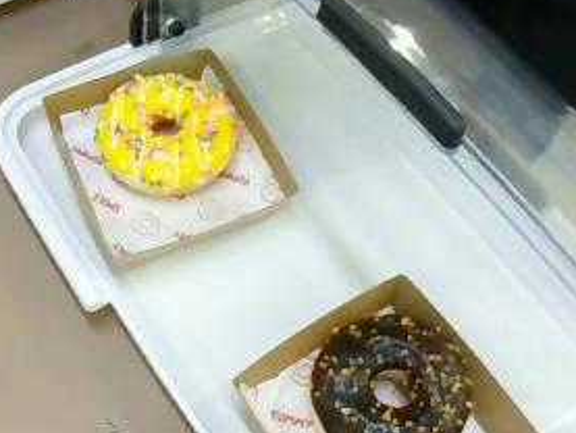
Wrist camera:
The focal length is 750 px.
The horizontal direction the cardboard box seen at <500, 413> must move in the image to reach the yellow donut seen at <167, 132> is left.
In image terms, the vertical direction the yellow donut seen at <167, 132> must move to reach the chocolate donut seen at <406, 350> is down.
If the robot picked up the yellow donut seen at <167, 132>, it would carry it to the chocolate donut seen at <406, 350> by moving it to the right in the frame.
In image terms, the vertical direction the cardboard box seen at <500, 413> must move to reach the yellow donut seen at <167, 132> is up.
